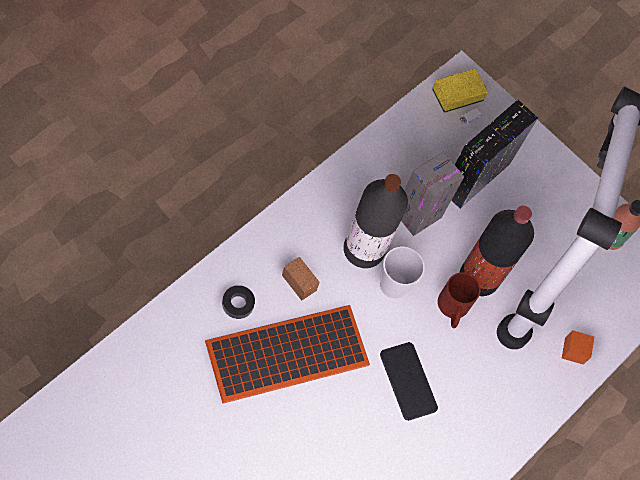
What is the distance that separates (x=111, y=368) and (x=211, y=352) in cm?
19.4

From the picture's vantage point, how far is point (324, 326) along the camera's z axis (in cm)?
228.6

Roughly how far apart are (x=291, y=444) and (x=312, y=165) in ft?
3.732

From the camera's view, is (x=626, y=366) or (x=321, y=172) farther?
(x=626, y=366)

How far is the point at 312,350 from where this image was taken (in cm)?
226.2

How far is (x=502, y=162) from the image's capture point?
2.414m

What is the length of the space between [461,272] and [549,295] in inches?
9.20

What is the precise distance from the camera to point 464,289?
7.737 ft

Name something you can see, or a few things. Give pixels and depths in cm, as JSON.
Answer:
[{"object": "box", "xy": [492, 150], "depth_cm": 228.4}, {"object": "bottle", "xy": [375, 222], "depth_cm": 217.0}]

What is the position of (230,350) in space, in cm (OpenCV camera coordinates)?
(-17.4, 21.5, 223.6)

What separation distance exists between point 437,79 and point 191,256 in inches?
33.69

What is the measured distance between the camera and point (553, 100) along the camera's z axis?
3.359m

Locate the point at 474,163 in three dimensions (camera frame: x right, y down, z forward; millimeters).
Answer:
(309, -153, 2296)

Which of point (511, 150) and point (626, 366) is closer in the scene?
point (511, 150)

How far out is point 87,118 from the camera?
312.7cm

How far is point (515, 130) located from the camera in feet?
7.581

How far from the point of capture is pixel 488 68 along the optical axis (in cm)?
337.4

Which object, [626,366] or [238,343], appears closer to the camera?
[238,343]
